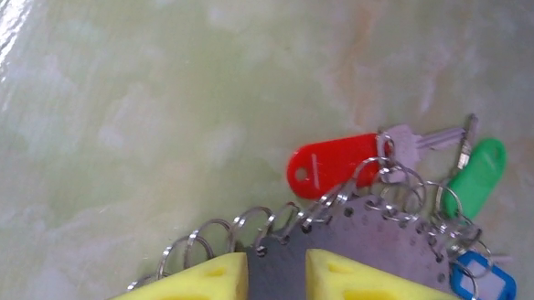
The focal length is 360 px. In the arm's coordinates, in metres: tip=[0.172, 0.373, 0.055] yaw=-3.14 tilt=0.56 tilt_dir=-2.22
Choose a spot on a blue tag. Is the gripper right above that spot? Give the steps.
Blue tag: pixel (496, 287)
Spot straight below the gripper: (235, 227)
Offset right in the picture: about 0.132 m
Offset up in the picture: about -0.044 m
Picture right, in the arm's axes = (cos(yaw), sin(yaw)) = (cos(-3.14), sin(-3.14)) = (-1.000, -0.002)
Picture up, in the arm's axes = (-sin(yaw), cos(yaw)) = (0.002, -1.000)
Move = offset right * picture right + offset up * picture up = 0.132 * (-1.000, -0.002) + (-0.044) * (0.002, -1.000) = (-0.132, 0.044) m
Goal = tip + move = (0.172, 0.373) + (-0.132, 0.044) = (0.040, 0.417) m
Length of the move = sqrt((-0.132)^2 + 0.044^2) = 0.139 m
Lined up (within 0.02 m)? 0.139 >= 0.02, so no
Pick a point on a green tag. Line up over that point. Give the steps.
Green tag: pixel (475, 180)
Spot straight below the gripper: (235, 227)
Offset right in the picture: about 0.115 m
Offset up in the picture: about 0.011 m
Picture right, in the arm's axes = (cos(yaw), sin(yaw)) = (cos(-3.14), sin(-3.14)) = (-1.000, -0.002)
Picture up, in the arm's axes = (-sin(yaw), cos(yaw)) = (0.002, -1.000)
Move = offset right * picture right + offset up * picture up = 0.115 * (-1.000, -0.002) + 0.011 * (0.002, -1.000) = (-0.115, -0.011) m
Goal = tip + move = (0.172, 0.373) + (-0.115, -0.011) = (0.057, 0.362) m
Length of the move = sqrt((-0.115)^2 + (-0.011)^2) = 0.116 m
Lined up before moving (within 0.02 m)? 0.116 >= 0.02, so no
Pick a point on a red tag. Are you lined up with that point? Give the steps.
Red tag: pixel (321, 165)
Spot straight below the gripper: (235, 227)
Offset right in the picture: about 0.035 m
Offset up in the picture: about 0.022 m
Picture right, in the arm's axes = (cos(yaw), sin(yaw)) = (cos(-3.14), sin(-3.14)) = (-1.000, -0.002)
Picture up, in the arm's axes = (-sin(yaw), cos(yaw)) = (0.002, -1.000)
Move = offset right * picture right + offset up * picture up = 0.035 * (-1.000, -0.002) + 0.022 * (0.002, -1.000) = (-0.035, -0.022) m
Goal = tip + move = (0.172, 0.373) + (-0.035, -0.022) = (0.137, 0.351) m
Length of the move = sqrt((-0.035)^2 + (-0.022)^2) = 0.041 m
Lined up (within 0.02 m)? 0.041 >= 0.02, so no
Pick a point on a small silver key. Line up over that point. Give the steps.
Small silver key: pixel (411, 146)
Spot straight below the gripper: (235, 227)
Offset right in the picture: about 0.081 m
Offset up in the picture: about 0.028 m
Picture right, in the arm's axes = (cos(yaw), sin(yaw)) = (cos(-3.14), sin(-3.14)) = (-1.000, -0.002)
Picture up, in the arm's axes = (-sin(yaw), cos(yaw)) = (0.002, -1.000)
Move = offset right * picture right + offset up * picture up = 0.081 * (-1.000, -0.002) + 0.028 * (0.002, -1.000) = (-0.081, -0.028) m
Goal = tip + move = (0.172, 0.373) + (-0.081, -0.028) = (0.091, 0.345) m
Length of the move = sqrt((-0.081)^2 + (-0.028)^2) = 0.086 m
Lined up before moving (within 0.02 m)? 0.086 >= 0.02, so no
